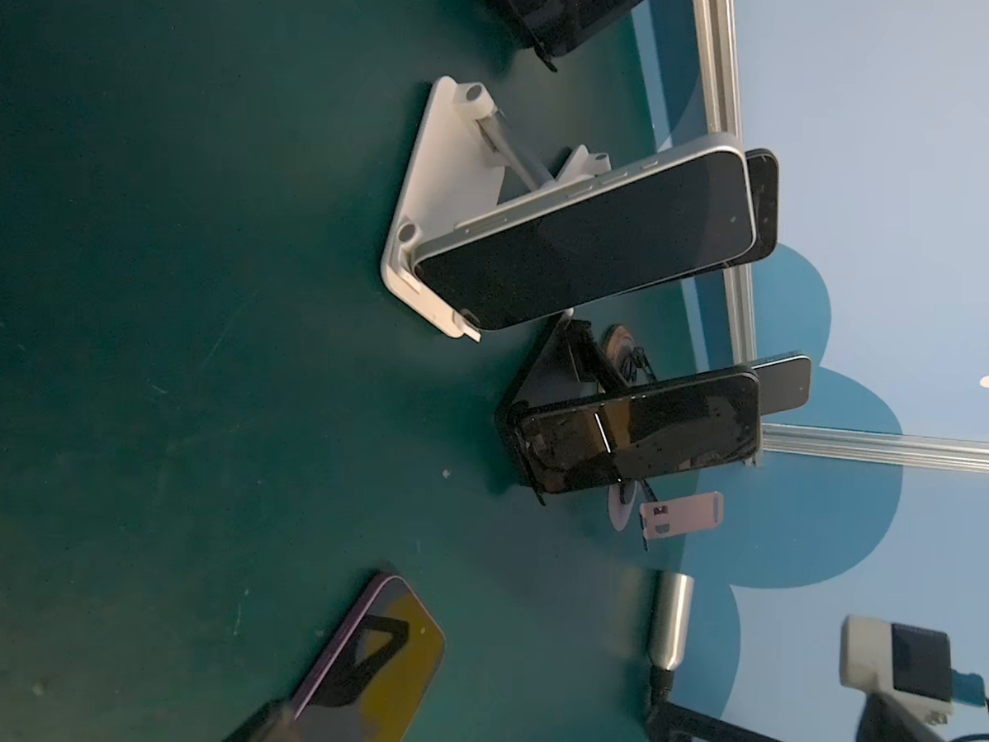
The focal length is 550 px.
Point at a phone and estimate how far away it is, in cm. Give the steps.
Position in the image: (649, 223)
Edge pixels: (434, 292), (750, 188)
Apparent size = √((750 − 434)² + (292 − 188)²) = 333 px
True size ≈ 14.5 cm
Distance = focal length × true size / apparent size = 550 × 14.5 / 333 = 23.9 cm
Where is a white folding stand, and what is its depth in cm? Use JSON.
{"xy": [467, 144], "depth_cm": 28.1}
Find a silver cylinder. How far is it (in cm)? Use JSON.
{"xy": [676, 588], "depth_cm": 73.8}
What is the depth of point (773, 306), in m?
0.80
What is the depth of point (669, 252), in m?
0.25
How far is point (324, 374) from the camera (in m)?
0.23
